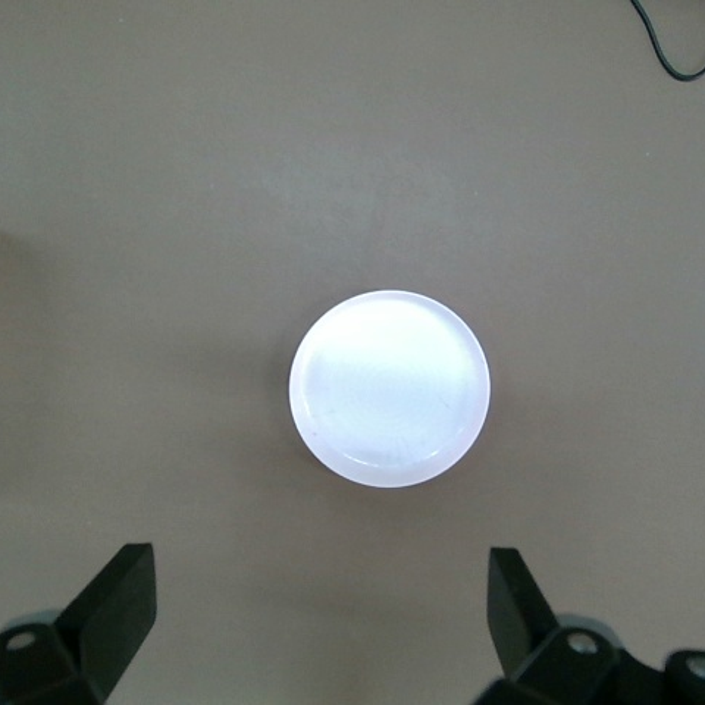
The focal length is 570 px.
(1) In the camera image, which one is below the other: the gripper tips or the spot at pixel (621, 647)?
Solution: In the camera image, the spot at pixel (621, 647) is below the gripper tips.
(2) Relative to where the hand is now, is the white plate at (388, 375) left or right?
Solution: Right, I think.
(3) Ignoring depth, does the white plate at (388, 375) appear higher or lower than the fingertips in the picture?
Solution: In the picture, the white plate at (388, 375) appears higher than the fingertips.
